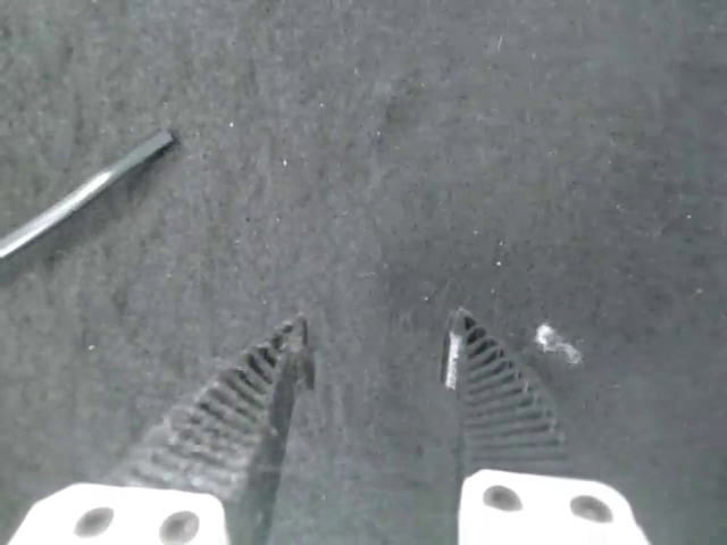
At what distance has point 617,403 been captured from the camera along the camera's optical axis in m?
0.145

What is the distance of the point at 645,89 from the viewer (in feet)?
0.459

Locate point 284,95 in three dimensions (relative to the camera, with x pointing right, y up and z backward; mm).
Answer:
(-21, 48, -147)

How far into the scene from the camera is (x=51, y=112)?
15.2 centimetres

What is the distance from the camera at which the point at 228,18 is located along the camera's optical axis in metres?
0.147

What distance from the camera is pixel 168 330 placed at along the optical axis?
6.04 inches

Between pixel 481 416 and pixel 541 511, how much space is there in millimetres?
23

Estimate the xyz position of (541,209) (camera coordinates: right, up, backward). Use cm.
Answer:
(5.1, 1.5, -14.3)

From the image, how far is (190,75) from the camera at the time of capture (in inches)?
5.86

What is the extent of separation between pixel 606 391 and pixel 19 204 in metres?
0.179

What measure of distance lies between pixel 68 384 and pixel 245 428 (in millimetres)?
93

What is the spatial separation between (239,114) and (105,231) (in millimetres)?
53

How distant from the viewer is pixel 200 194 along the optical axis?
15.1cm

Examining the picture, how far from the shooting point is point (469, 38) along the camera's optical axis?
0.143 meters

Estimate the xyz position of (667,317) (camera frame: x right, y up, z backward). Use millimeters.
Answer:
(85, -14, -142)

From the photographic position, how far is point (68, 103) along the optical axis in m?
0.152

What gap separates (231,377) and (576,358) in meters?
0.096

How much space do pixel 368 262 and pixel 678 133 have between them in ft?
0.298
